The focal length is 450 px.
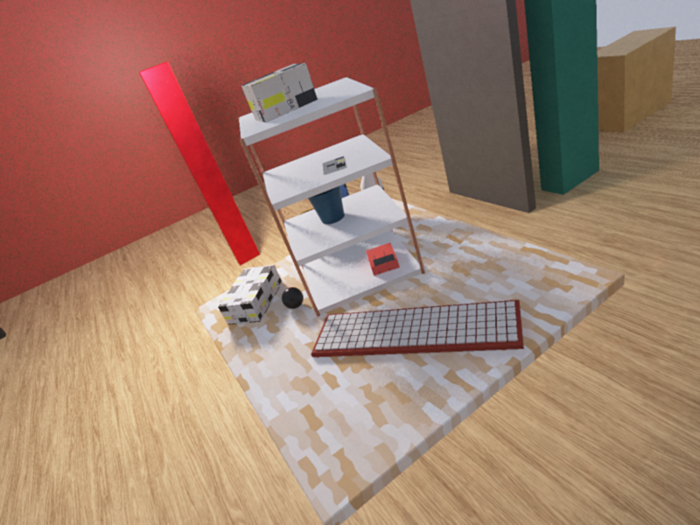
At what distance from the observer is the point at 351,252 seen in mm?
1280

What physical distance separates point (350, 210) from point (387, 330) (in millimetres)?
359

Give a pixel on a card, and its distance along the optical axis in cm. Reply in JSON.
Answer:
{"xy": [333, 165], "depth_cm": 103.2}

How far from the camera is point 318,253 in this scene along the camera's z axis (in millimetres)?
1023

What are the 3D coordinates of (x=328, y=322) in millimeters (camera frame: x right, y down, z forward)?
(-50, 139, 1037)

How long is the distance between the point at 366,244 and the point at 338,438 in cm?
63.0

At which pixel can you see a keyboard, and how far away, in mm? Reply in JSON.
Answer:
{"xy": [423, 330], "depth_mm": 918}

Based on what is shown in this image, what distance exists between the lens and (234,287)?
1.216 m

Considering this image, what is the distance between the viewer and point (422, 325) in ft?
3.061

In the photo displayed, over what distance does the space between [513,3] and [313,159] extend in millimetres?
1477

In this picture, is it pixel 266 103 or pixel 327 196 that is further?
pixel 327 196

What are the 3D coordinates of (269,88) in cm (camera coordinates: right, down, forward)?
(-16.4, -35.6, 91.4)

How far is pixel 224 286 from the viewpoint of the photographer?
2.862 metres

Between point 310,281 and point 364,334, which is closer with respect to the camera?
point 364,334

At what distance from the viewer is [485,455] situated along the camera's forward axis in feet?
4.601

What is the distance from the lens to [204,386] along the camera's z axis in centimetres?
209.7

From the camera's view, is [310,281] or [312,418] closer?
[312,418]

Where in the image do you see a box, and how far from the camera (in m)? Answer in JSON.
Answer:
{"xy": [280, 92], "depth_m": 0.926}

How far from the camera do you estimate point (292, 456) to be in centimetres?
77.8

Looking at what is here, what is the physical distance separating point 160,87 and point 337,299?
6.565ft
